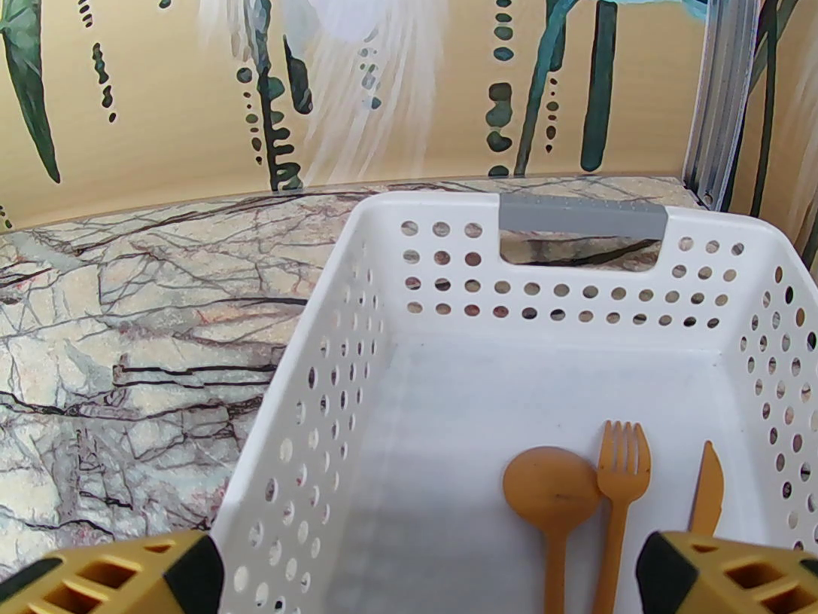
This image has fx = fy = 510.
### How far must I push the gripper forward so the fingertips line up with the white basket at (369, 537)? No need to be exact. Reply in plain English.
I'd say 58 mm.

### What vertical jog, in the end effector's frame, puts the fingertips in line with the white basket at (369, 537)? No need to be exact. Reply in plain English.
Moving 91 mm down aligns it.

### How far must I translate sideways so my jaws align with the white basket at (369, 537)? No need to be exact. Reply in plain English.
Roughly 28 mm left.

